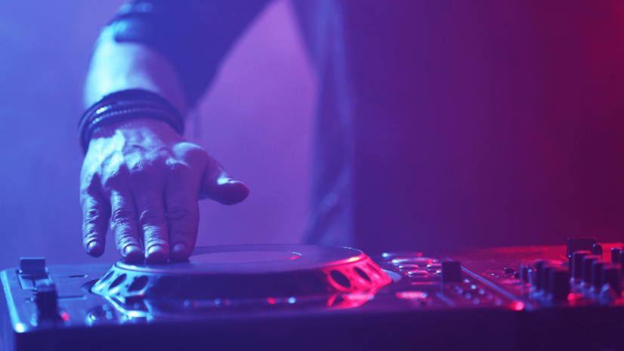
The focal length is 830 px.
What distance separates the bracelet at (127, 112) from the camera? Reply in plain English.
The bracelet at (127, 112) has a depth from the camera of 0.586 meters.

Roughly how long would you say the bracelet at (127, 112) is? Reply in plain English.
The overall length of the bracelet at (127, 112) works out to 0.068 meters.

